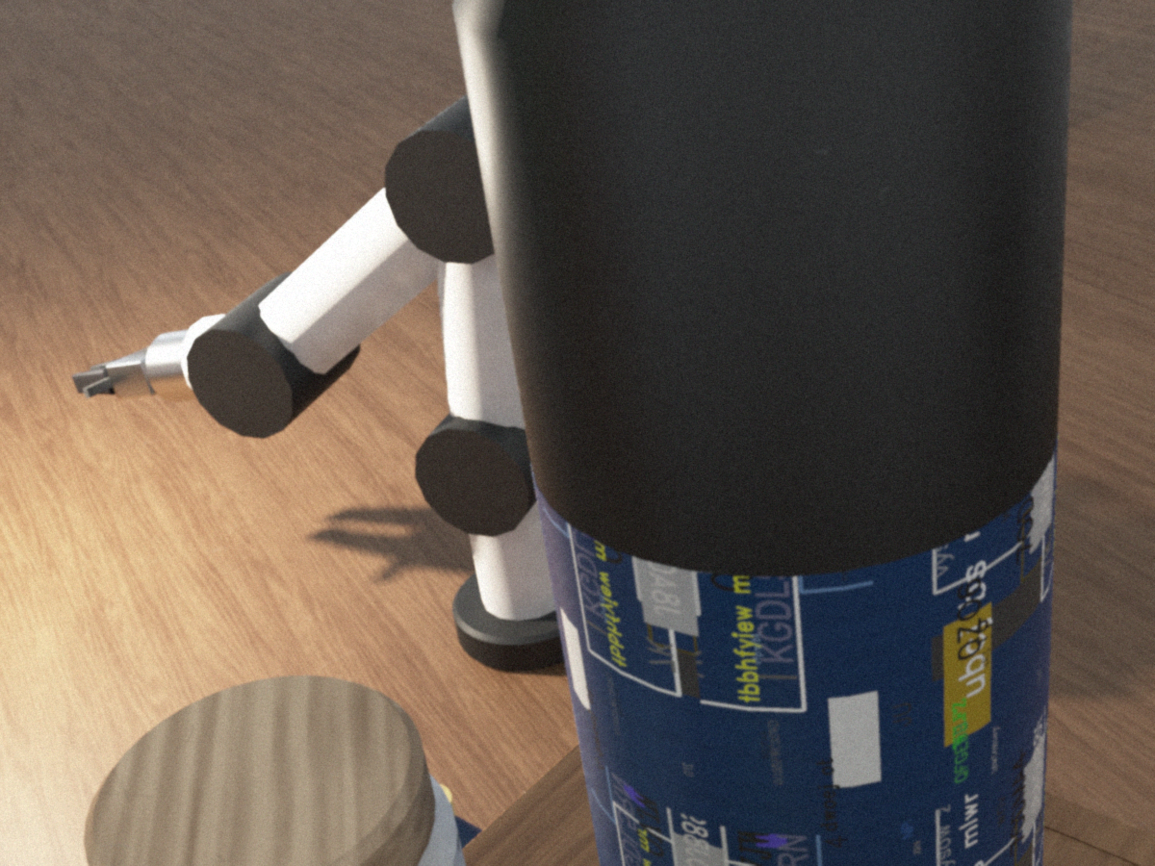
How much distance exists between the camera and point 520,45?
0.615 ft

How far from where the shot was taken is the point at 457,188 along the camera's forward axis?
3.324ft

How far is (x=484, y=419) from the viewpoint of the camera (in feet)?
3.713

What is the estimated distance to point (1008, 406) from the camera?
209 mm

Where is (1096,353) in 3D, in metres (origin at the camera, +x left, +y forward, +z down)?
(-0.559, 1.568, -0.086)

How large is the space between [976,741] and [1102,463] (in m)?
1.228

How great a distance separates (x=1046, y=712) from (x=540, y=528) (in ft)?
3.093

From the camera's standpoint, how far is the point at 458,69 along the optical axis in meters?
2.901

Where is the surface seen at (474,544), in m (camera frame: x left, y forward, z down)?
(0.085, 1.213, 0.093)

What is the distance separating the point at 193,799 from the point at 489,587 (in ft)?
3.240

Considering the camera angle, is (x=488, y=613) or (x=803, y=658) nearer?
(x=803, y=658)

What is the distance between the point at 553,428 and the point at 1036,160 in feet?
0.259

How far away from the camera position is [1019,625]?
0.232 metres

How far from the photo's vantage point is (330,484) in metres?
1.541

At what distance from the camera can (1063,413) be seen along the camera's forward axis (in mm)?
1471

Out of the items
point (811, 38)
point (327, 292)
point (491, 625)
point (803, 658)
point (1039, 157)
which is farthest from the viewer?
point (491, 625)

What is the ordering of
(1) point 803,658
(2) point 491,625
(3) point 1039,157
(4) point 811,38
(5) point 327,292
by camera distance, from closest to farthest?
1. (4) point 811,38
2. (3) point 1039,157
3. (1) point 803,658
4. (5) point 327,292
5. (2) point 491,625

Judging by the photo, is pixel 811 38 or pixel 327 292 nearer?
pixel 811 38

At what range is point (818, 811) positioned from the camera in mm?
233

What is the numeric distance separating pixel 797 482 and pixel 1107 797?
920 millimetres

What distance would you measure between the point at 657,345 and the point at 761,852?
93mm

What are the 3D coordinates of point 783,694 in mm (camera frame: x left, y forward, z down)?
(-31, 222, 40)

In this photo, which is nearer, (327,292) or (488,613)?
(327,292)
